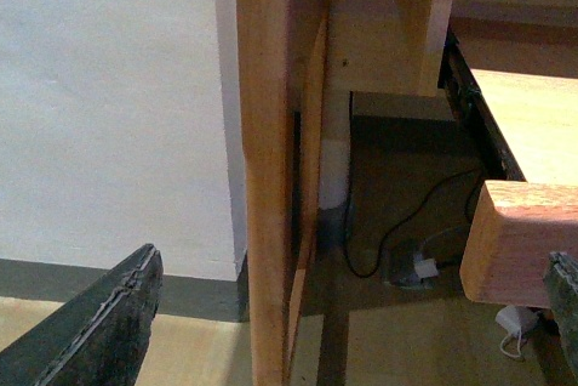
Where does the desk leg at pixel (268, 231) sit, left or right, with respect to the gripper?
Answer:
left
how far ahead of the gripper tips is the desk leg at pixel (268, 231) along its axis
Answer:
26.8 centimeters
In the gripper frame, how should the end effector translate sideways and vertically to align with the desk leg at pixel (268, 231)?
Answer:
left: 4.5 centimeters; down: 19.8 centimeters
